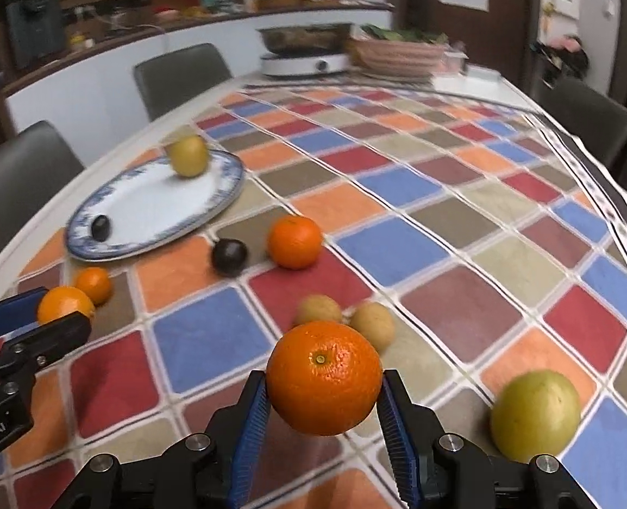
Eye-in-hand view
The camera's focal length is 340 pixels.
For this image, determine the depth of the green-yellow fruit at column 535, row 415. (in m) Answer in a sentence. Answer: In this image, the depth of the green-yellow fruit at column 535, row 415 is roughly 0.111 m.
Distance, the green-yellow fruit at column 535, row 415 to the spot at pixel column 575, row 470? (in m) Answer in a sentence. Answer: The direct distance between the green-yellow fruit at column 535, row 415 and the spot at pixel column 575, row 470 works out to 0.065 m.
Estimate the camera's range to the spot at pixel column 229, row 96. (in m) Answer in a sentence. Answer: In this image, the depth of the spot at pixel column 229, row 96 is roughly 0.699 m.
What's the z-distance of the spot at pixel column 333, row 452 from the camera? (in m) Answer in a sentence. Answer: The spot at pixel column 333, row 452 lies at roughly 0.143 m from the camera.
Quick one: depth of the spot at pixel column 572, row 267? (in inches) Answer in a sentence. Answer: The distance from the camera to the spot at pixel column 572, row 267 is 9.0 in.
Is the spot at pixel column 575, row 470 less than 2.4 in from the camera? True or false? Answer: false
